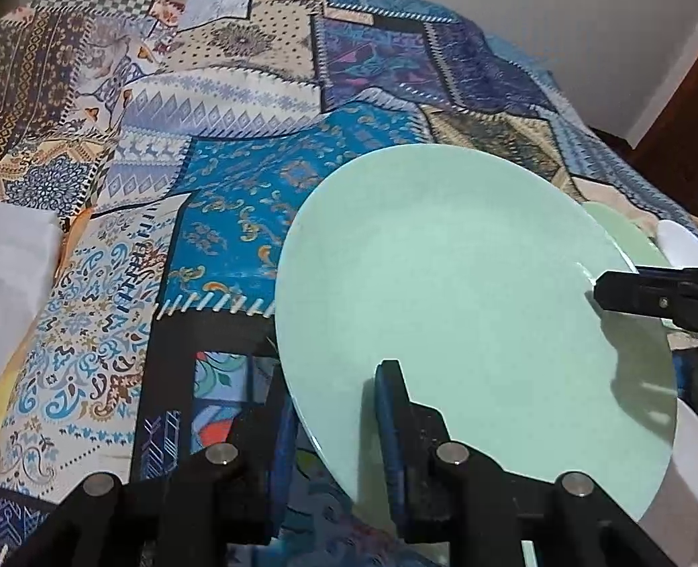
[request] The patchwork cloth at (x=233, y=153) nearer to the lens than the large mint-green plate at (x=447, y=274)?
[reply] no
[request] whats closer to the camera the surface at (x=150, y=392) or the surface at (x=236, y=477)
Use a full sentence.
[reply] The nearer to the camera, of the surface at (x=150, y=392) and the surface at (x=236, y=477), is the surface at (x=236, y=477).
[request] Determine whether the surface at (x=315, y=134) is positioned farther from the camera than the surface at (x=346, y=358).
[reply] yes
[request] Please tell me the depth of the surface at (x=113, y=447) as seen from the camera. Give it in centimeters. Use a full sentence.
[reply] The surface at (x=113, y=447) sits 18.3 centimetres from the camera.
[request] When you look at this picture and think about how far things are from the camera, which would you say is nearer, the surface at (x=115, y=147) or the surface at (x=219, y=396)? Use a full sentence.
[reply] Comparing how far the surface at (x=115, y=147) and the surface at (x=219, y=396) are from the camera, the nearer is the surface at (x=219, y=396).
